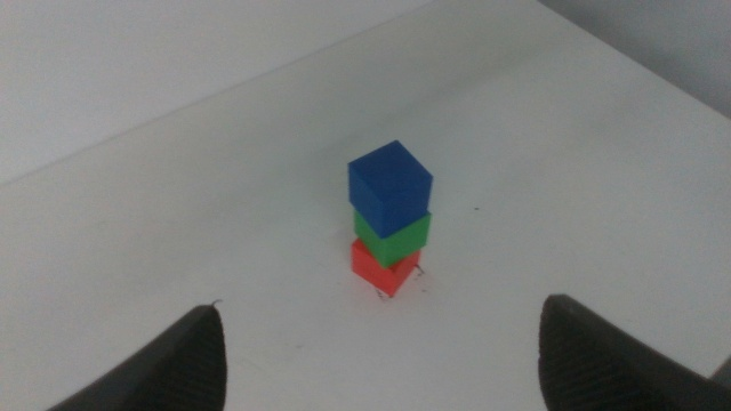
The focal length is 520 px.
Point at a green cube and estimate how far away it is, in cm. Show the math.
Location: (390, 249)
Opposite edges: (361, 239), (426, 240)
Size in pixels = sqrt((426 - 361)^2 + (240 - 239)^2) = 65 px
Physical size ≈ 6.1 cm
Depth = focal length * physical size / size in pixels = 520 * 6.1 / 65 = 48.8 cm
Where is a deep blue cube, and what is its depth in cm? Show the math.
Location: (390, 177)
Opposite edges: (354, 206), (425, 169)
Size in pixels = sqrt((425 - 354)^2 + (206 - 169)^2) = 80 px
Physical size ≈ 7.0 cm
Depth = focal length * physical size / size in pixels = 520 * 7.0 / 80 = 45.5 cm
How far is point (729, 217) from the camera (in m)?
0.583
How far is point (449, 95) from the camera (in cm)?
71.0
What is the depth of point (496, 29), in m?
0.800
